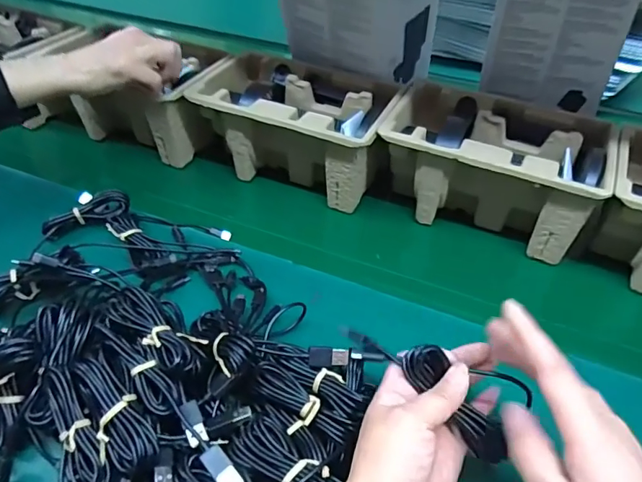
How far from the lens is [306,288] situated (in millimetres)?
470

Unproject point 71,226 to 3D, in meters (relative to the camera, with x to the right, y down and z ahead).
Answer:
(-0.269, -0.015, 0.520)

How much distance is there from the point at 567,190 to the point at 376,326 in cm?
21.8

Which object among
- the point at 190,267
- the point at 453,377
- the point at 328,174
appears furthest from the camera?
the point at 328,174

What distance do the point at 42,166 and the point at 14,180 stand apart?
0.11 meters

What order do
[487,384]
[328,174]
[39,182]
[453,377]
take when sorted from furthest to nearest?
[39,182]
[328,174]
[487,384]
[453,377]

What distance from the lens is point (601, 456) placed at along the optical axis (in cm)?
23.0

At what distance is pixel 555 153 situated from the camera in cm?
51.8

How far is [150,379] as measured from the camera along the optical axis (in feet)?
1.14

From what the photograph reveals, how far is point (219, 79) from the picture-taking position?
0.59 meters

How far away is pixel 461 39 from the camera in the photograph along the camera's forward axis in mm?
877

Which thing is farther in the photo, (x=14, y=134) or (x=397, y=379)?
(x=14, y=134)

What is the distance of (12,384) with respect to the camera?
347mm

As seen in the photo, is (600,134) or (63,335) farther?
(600,134)

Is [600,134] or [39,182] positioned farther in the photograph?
[39,182]

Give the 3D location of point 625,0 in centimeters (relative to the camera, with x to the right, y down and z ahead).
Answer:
(33.3, -26.3, 52.9)

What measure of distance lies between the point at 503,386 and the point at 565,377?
108 millimetres

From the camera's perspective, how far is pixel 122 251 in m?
0.48

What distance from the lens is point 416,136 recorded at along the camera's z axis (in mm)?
490

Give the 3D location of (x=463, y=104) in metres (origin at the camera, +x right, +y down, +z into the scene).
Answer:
(0.162, -0.156, 0.550)

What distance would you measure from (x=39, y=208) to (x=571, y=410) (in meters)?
0.68

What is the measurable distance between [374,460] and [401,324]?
0.21 metres

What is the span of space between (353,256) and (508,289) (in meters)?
0.18
